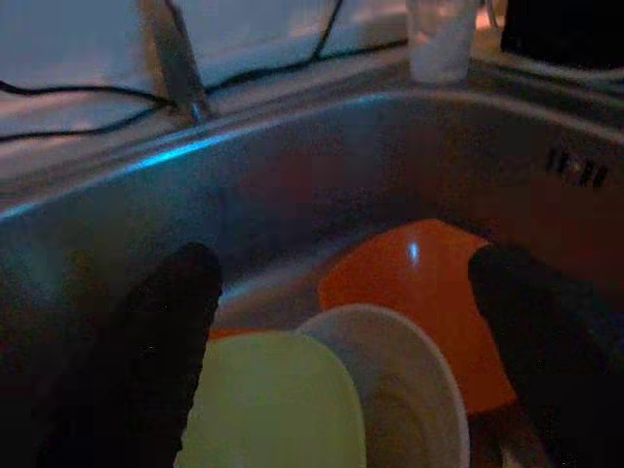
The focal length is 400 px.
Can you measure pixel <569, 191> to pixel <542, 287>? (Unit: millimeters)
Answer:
275 millimeters.
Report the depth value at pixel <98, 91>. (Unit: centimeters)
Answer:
34.1 centimeters.
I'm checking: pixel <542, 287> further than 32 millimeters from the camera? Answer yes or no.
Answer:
Yes.
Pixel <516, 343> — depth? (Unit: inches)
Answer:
3.2 inches.
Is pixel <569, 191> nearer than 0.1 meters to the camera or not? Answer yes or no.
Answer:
No.
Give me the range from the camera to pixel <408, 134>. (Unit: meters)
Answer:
0.377 meters.
